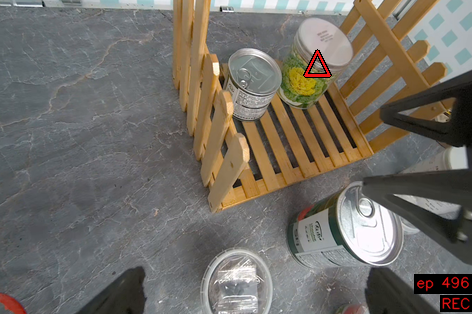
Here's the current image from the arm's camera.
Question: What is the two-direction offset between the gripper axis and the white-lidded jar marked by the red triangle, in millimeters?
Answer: right by 84 mm / up by 44 mm

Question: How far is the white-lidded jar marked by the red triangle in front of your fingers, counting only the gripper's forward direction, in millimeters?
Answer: 262 mm

